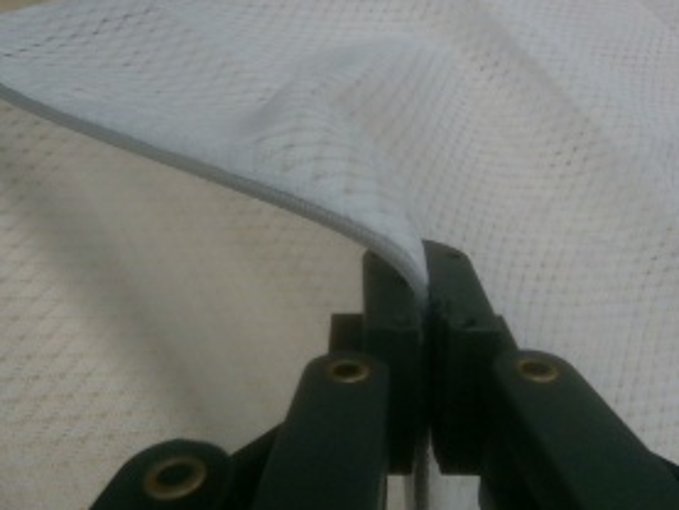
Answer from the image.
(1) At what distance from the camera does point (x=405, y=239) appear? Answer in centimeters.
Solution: Depth: 10.3 centimeters.
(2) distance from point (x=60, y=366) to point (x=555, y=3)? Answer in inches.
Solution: Looks like 11.8 inches.
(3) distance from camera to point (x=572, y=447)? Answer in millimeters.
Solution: Somewhere near 56 millimeters.
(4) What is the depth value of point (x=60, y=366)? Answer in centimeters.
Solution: I'd estimate 16.1 centimeters.
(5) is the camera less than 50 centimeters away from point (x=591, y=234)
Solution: yes
